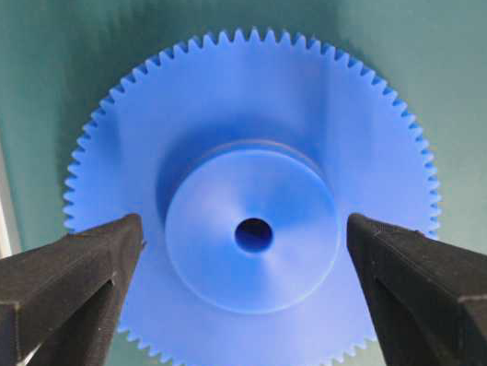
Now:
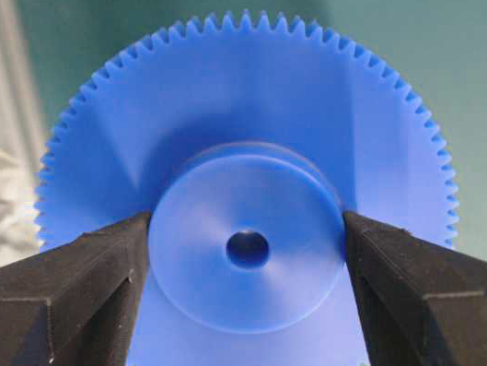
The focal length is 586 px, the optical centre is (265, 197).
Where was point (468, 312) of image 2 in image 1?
on the gripper
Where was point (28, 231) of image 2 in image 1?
out of view
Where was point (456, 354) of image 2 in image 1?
on the gripper
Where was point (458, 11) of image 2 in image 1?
out of view
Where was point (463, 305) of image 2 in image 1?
on the gripper
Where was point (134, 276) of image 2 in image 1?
moved
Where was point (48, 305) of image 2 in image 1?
on the gripper
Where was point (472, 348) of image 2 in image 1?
on the gripper
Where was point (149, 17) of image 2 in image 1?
out of view
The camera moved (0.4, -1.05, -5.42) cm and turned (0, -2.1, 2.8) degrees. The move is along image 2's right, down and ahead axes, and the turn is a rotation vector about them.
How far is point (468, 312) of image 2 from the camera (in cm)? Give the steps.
In image 1: it moves with the camera, so can't triangulate
Estimated depth ≈ 9.2 cm
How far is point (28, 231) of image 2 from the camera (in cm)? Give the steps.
In image 1: out of view, so can't triangulate
Estimated depth ≈ 23.8 cm
